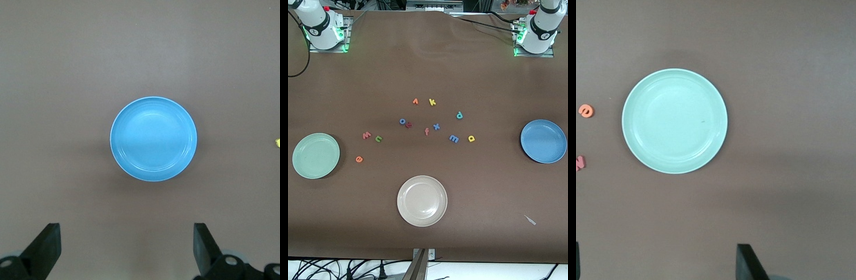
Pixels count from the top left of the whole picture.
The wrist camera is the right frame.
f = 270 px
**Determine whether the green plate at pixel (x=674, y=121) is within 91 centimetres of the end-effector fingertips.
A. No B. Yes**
B. Yes

